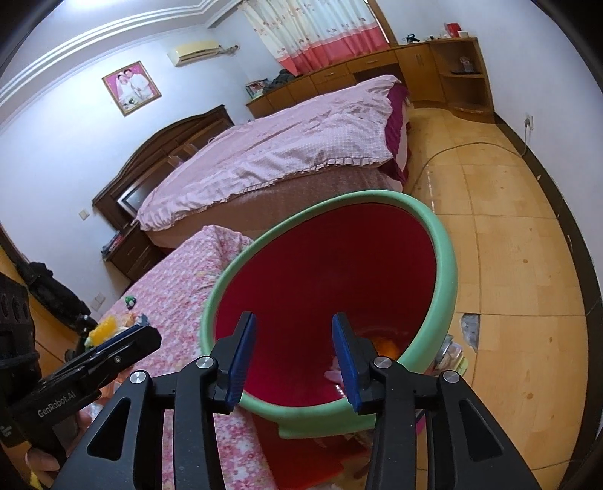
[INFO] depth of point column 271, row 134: 49.6 in
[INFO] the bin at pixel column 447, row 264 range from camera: 5.2 in
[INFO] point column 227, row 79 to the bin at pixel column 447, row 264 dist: 151.0 in
